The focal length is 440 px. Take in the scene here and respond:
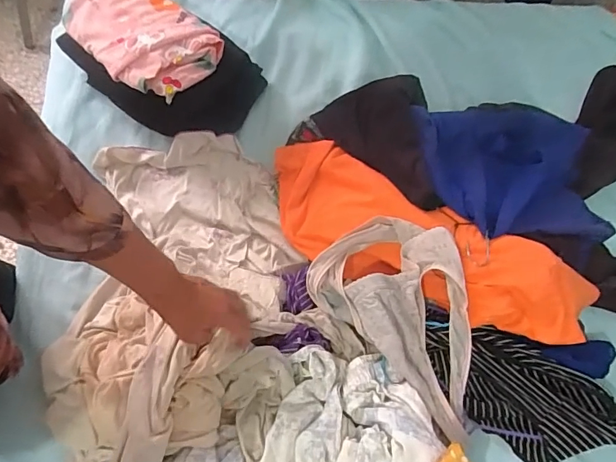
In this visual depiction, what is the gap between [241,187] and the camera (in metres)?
0.739

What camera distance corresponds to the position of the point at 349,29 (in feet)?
2.882

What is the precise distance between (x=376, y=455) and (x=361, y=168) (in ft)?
1.402

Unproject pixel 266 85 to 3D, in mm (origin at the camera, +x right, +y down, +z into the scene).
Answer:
(-80, -278, 843)

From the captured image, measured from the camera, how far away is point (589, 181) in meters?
0.767

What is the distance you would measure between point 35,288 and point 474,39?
0.921 metres

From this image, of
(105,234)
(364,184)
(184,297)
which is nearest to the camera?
(105,234)

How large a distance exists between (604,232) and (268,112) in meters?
0.604

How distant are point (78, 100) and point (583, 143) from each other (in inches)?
35.56

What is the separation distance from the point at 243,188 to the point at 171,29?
266mm

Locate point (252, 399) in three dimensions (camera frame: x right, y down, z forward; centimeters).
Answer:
(-7.9, 24.1, 62.3)

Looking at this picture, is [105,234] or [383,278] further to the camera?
[383,278]

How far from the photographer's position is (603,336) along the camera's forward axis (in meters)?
0.692

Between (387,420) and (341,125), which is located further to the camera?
(341,125)

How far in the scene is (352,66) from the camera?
0.846 metres

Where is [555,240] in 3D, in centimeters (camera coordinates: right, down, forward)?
(38.3, 1.4, 69.0)

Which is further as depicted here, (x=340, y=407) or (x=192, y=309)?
(x=340, y=407)

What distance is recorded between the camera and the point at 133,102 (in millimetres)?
778

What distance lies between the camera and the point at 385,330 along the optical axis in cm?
59.8

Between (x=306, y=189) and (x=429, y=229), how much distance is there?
8.26 inches

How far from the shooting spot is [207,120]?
80.8 centimetres

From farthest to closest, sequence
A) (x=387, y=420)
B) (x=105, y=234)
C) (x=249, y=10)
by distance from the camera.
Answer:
(x=249, y=10)
(x=387, y=420)
(x=105, y=234)

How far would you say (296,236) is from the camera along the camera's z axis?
0.701 m
